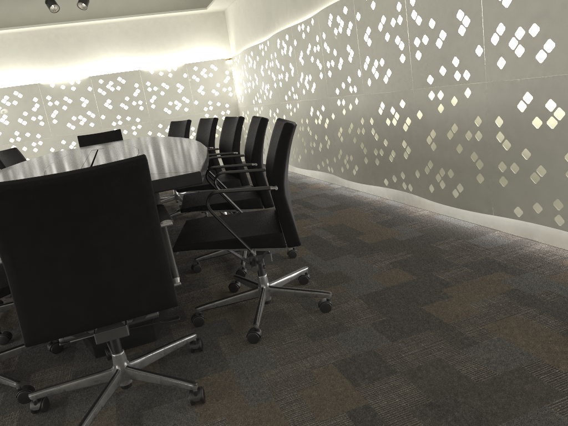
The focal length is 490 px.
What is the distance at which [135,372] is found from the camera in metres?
1.53

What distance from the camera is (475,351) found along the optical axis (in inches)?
59.6

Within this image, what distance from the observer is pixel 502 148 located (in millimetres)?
2301

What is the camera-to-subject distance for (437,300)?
1.89m

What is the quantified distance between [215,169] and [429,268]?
2.02 m

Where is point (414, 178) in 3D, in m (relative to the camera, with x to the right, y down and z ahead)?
(0.81, -0.22, 3.06)

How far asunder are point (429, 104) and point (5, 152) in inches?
134

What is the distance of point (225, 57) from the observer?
669 cm

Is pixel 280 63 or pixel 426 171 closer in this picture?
pixel 426 171

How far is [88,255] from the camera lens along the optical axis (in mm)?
1314

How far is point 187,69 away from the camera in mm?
6420

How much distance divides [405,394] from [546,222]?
4.09 feet

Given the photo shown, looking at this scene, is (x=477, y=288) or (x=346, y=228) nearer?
(x=477, y=288)

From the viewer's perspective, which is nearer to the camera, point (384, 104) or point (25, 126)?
point (384, 104)

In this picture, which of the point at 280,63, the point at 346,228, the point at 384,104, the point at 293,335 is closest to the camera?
the point at 293,335

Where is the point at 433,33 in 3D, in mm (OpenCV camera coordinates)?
(785, -945, 2584)

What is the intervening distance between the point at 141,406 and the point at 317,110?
3147 millimetres

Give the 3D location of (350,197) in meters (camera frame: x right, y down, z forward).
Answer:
(0.52, -0.12, 3.80)

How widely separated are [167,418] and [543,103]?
6.04 feet

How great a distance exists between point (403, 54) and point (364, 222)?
102 cm

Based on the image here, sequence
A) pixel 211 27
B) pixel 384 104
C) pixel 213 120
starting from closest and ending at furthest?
pixel 384 104
pixel 213 120
pixel 211 27

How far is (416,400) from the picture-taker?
134cm

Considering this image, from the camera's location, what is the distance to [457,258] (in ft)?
7.44
